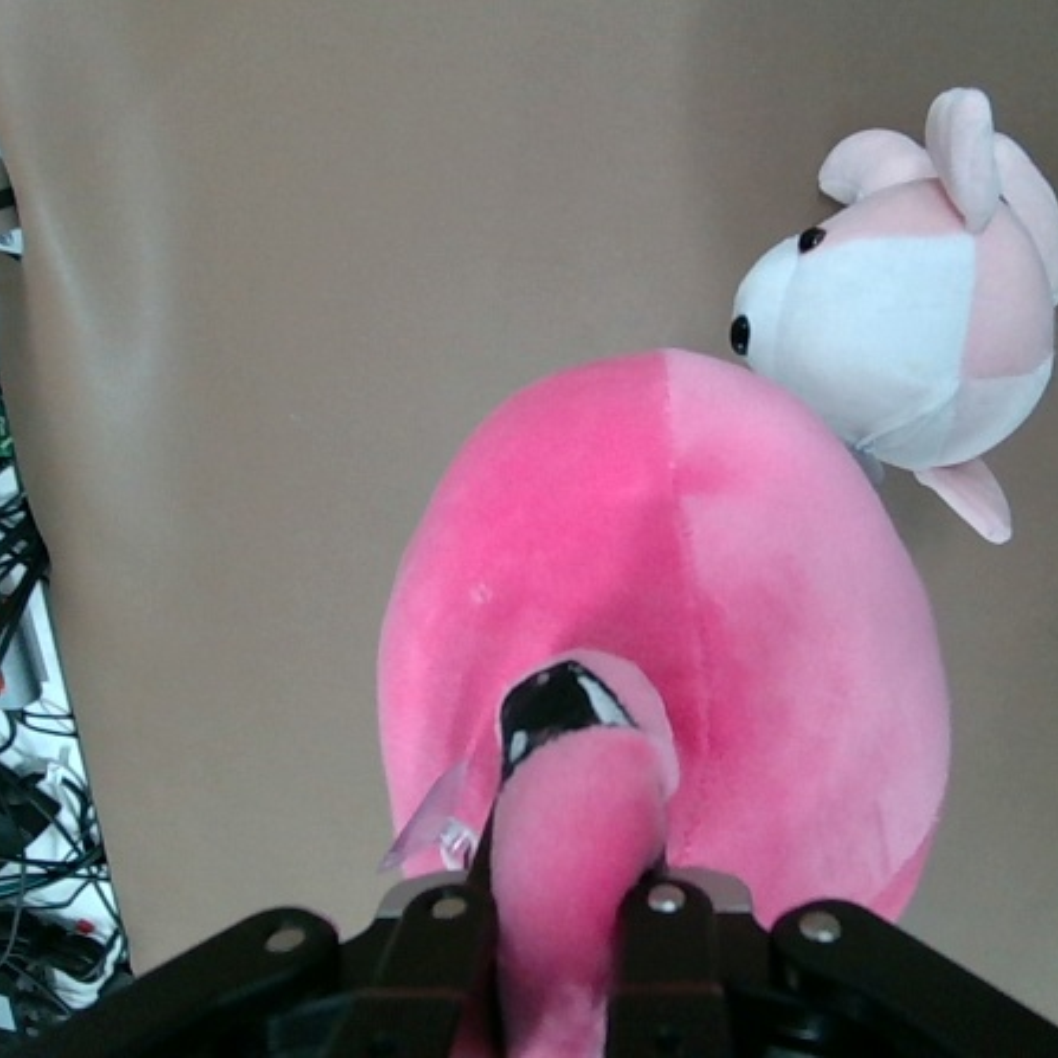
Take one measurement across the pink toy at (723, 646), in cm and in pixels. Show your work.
True span ≈ 11.1 cm
Edges: (393, 798), (909, 561)
Apparent span = √((909 - 393)² + (798 - 561)²) = 568 px
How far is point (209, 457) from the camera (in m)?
0.574
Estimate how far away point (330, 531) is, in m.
0.587
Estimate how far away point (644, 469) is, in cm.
16.3
